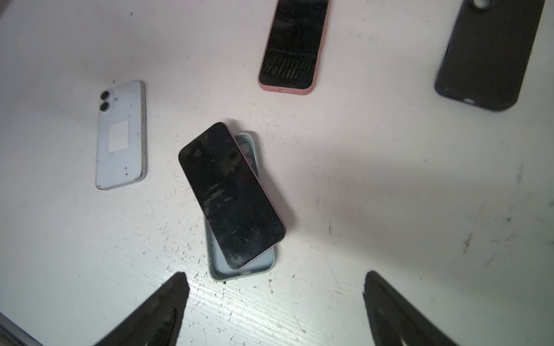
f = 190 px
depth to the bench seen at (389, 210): 7.9 in
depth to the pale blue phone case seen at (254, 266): 8.3 in
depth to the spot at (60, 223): 10.3 in
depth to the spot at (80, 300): 9.2 in
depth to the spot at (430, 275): 7.2 in
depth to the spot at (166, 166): 10.0 in
